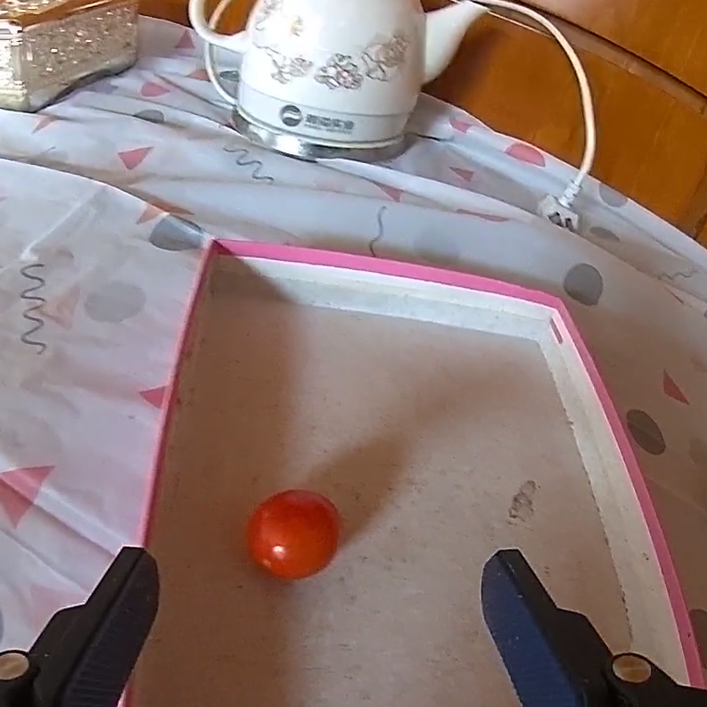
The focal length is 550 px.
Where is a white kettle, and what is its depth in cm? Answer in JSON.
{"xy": [328, 46], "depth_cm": 32.8}
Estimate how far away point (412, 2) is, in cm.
33.1
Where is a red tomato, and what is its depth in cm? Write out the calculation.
Pixel: (294, 534)
Opposite edges: (246, 535), (340, 535)
Size in the image = 340 - 246 = 94 px
True size ≈ 2.9 cm
Distance = focal length · true size / size in the image = 550 · 2.9 / 94 = 17.0 cm
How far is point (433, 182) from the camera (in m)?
0.357
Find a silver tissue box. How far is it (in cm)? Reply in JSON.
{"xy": [45, 46], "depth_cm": 36.4}
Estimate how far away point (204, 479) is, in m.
0.195
